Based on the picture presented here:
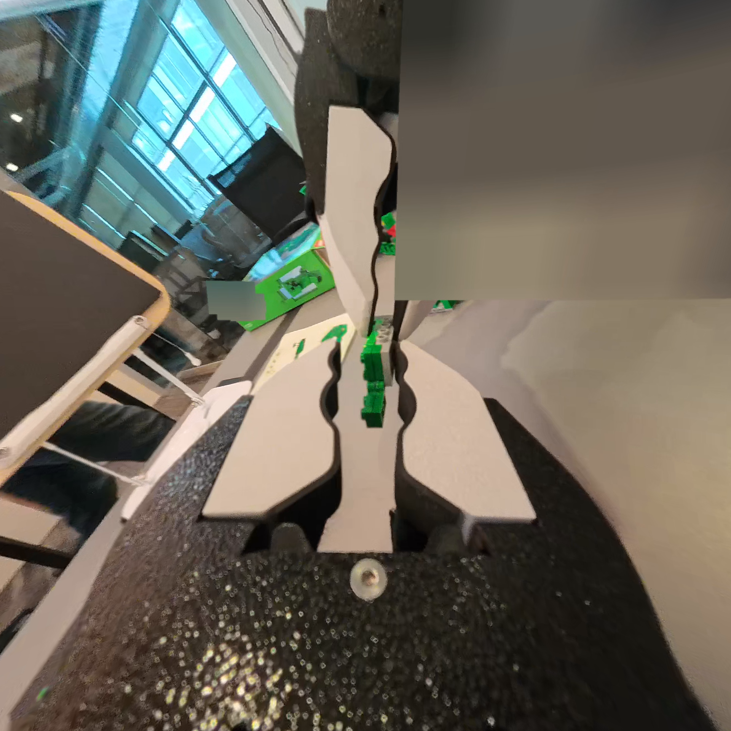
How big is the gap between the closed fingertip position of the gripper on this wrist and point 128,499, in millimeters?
524

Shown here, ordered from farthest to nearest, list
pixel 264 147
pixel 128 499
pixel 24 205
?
pixel 264 147 → pixel 128 499 → pixel 24 205

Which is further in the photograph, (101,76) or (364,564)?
(101,76)

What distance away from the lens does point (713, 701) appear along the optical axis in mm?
101

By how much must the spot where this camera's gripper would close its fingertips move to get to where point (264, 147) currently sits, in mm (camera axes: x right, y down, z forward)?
(-461, -980, 1250)

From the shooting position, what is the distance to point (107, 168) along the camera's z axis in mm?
4751

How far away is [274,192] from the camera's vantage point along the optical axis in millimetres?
1384

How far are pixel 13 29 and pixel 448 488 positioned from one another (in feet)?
17.486

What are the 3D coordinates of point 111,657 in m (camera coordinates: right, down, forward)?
(-0.036, 0.042, 0.044)

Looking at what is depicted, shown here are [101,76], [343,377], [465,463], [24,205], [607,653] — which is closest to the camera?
[607,653]

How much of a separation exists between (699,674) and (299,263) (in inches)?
21.72

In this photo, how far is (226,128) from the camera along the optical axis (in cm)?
449.0

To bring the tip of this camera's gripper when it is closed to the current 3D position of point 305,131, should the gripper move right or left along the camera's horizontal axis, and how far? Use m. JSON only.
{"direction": "left", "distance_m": 0.024}

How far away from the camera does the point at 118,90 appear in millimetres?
4031

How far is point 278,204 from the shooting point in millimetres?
1380

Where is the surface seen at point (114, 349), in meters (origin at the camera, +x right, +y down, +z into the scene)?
(-0.313, -0.020, 0.383)

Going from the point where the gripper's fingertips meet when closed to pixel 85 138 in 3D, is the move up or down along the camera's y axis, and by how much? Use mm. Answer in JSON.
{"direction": "up", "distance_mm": 3090}

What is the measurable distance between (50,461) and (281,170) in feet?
4.796

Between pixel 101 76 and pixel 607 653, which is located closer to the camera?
pixel 607 653

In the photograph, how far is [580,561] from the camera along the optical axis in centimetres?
5.6

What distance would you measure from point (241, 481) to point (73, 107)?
5.996 meters

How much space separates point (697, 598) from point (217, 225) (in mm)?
4210

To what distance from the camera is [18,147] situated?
3.689 meters

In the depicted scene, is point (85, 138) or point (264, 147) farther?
point (85, 138)

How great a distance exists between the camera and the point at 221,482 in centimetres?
6.9

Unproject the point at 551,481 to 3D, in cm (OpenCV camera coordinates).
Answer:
(4.2, 2.6, 7.0)

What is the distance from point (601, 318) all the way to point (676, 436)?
9.3 cm
